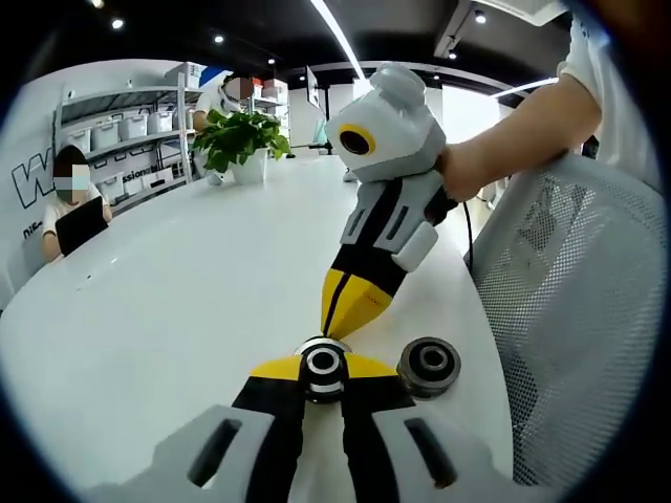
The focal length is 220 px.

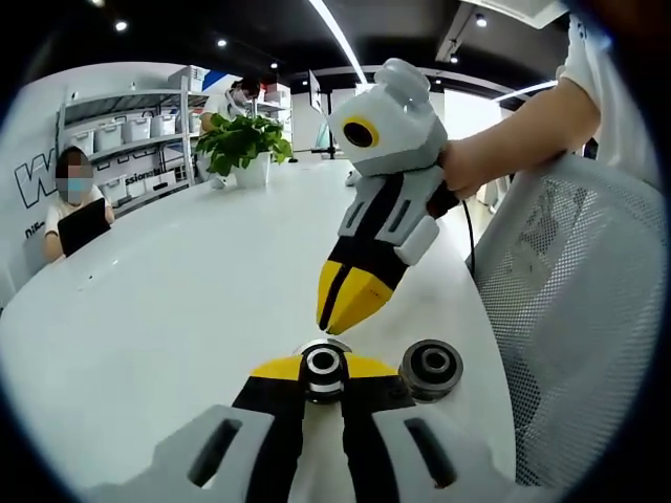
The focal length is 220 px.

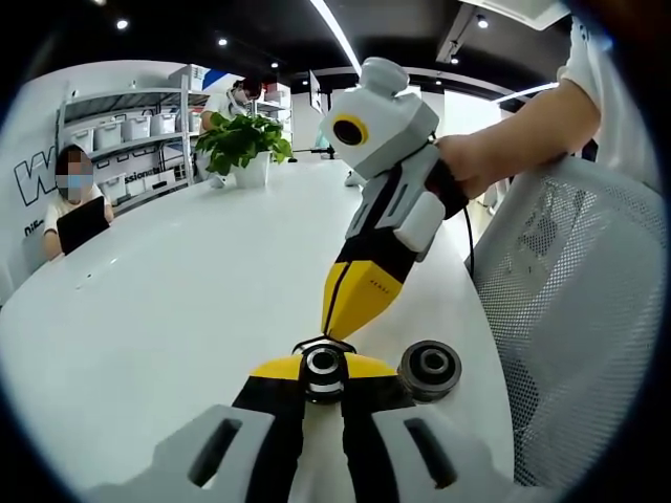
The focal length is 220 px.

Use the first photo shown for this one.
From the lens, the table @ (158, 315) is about 17.0 centimetres away.
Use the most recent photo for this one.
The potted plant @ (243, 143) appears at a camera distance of 64.5 centimetres.
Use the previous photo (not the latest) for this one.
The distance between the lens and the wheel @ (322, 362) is 12.4 centimetres.
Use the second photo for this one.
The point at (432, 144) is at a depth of 12.2 centimetres.
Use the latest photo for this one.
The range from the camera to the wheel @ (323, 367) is 12.6 centimetres.
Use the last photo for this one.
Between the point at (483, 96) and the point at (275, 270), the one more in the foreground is the point at (275, 270).
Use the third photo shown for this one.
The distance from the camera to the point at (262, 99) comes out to 317.0 centimetres.
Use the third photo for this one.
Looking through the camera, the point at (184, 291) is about 20.9 centimetres away.
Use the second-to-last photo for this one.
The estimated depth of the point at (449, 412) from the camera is 9.6 centimetres.
